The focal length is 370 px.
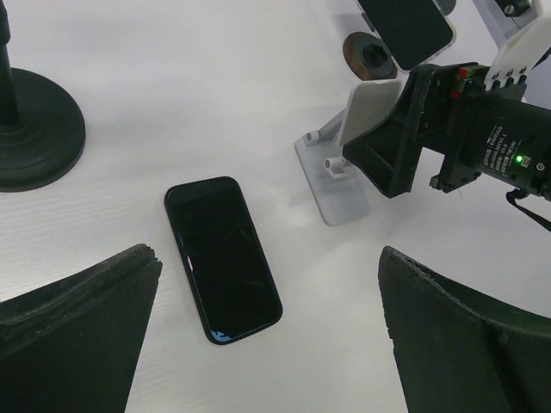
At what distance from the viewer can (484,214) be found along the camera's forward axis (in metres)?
0.54

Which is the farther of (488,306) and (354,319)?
(354,319)

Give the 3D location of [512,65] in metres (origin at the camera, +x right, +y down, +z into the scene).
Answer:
(0.164, -0.097, 0.255)

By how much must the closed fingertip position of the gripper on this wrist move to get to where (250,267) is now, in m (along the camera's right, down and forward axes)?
(-0.020, 0.039, 0.204)

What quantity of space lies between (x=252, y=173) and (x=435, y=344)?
324mm

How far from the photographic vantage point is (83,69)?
36.4cm

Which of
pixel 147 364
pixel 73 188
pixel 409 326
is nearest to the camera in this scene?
pixel 409 326

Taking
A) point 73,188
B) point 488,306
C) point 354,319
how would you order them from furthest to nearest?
point 354,319 → point 73,188 → point 488,306

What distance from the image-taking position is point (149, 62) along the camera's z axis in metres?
0.40

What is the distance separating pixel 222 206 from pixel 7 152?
18.1 cm

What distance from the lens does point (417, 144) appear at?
27.8 centimetres

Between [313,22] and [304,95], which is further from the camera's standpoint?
[313,22]

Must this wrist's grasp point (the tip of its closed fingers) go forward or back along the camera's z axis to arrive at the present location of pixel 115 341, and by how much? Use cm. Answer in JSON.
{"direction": "back", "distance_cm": 3.7}

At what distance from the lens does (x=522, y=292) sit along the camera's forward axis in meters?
0.51

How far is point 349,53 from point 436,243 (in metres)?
0.29

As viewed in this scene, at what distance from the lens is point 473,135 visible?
26.6cm

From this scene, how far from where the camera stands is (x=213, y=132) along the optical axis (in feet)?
1.31

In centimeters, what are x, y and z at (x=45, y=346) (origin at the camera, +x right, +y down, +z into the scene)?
(-4.9, 3.0, 7.9)

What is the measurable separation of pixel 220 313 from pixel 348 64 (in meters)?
0.38

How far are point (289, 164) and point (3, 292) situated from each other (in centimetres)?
28.8

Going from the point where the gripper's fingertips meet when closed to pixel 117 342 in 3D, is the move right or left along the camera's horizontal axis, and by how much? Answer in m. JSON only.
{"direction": "left", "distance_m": 0.044}

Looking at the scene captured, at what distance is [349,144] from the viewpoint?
34.4cm

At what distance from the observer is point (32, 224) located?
0.30 metres

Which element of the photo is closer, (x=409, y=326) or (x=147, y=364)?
(x=409, y=326)

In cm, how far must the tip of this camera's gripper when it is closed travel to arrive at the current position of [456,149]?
19.2

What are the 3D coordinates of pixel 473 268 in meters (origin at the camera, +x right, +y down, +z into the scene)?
(0.263, 0.083, 0.489)

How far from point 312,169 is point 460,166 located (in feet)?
0.58
